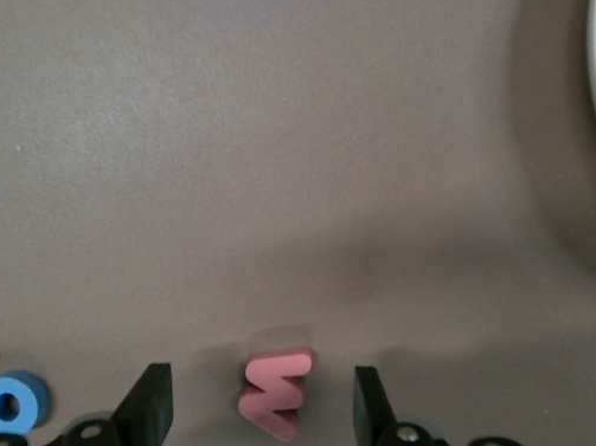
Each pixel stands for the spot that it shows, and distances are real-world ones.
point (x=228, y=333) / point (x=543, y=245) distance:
4.9 inches
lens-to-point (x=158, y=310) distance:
7.1 inches
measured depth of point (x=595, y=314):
6.8 inches
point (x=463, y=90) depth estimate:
6.6 inches
